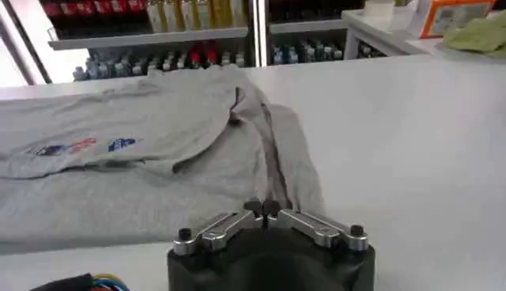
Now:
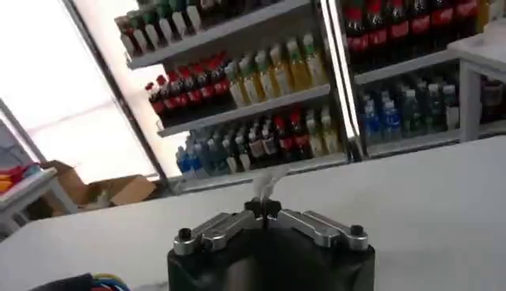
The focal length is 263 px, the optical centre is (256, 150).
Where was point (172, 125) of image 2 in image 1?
[69, 37]
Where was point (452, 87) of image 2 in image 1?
[340, 52]
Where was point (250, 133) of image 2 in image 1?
[164, 63]
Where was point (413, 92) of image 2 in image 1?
[313, 50]
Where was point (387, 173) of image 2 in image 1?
[288, 72]
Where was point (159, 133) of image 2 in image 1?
[50, 43]
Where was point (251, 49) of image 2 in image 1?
out of view
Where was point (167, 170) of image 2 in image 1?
hidden
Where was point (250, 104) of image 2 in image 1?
[167, 32]
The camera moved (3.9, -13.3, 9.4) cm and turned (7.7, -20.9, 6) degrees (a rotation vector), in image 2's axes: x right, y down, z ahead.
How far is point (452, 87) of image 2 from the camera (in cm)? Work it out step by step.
Match in image 1: (340, 52)
Lens distortion: small
Without the rotation = (340, 52) rotated by (-7.7, 20.9, -6) degrees = (446, 61)
Disparity in y = 61 - 87 = -26 px
Pixels from centre = 61 - 150 = -89 px
Depth = (focal length * move down - pixels from centre * move ahead) / disparity = (263 * (-13.3) - (-89) * 9.4) / (-26) = (-3497.9 - (-836.6)) / (-26) = -2661.3 / (-26) = 102.4 cm
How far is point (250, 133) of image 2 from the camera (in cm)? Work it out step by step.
Match in image 1: (164, 63)
Lens distortion: small
Without the rotation = (164, 63) rotated by (-7.7, 20.9, -6) degrees = (259, 109)
Disparity in y = 109 - 133 = -24 px
Pixels from centre = 109 - 150 = -41 px
Depth = (focal length * move down - pixels from centre * move ahead) / disparity = (263 * (-13.3) - (-41) * 9.4) / (-24) = (-3497.9 - (-385.4)) / (-24) = -3112.5 / (-24) = 129.7 cm
